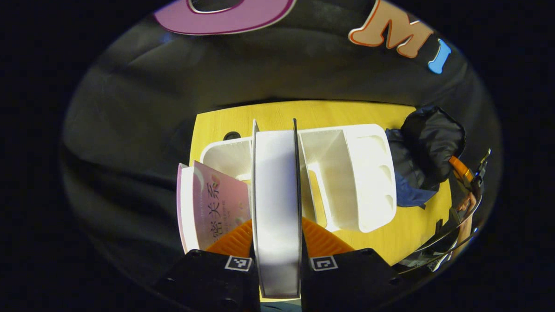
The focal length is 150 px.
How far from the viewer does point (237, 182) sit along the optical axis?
0.255 m

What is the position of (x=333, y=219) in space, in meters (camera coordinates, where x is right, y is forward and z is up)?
(0.146, 0.339, -0.188)

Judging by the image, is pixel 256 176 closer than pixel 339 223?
Yes

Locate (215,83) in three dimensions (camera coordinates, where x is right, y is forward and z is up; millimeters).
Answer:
(-168, 337, 223)

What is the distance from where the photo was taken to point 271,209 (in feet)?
0.341

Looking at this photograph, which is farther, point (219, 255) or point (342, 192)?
point (342, 192)

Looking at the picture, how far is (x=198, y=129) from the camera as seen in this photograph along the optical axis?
0.432 m

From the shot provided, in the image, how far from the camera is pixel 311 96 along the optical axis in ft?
1.526

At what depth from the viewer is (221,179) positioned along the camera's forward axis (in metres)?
0.207

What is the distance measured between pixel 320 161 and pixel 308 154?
0.068m

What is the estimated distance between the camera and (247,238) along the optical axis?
0.099 meters

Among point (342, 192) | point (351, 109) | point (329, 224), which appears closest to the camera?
point (342, 192)

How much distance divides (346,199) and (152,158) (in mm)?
579

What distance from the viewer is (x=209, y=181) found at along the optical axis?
0.570 feet

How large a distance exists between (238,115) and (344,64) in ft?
1.207

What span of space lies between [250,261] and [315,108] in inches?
20.76

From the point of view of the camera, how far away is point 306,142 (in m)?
0.275
